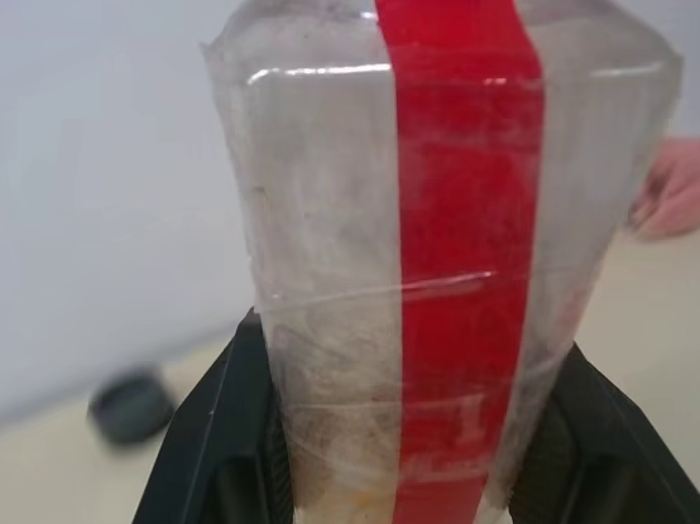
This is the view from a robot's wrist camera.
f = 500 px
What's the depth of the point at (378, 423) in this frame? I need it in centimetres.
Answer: 6.3 cm.
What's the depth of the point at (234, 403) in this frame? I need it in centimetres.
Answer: 6.2 cm.
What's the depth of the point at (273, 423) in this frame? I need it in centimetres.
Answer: 6.2 cm.
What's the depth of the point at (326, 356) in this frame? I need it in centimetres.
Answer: 6.1 cm.
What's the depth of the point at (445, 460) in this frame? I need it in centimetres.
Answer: 6.5 cm.
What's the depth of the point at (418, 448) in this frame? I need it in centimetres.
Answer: 6.4 cm.
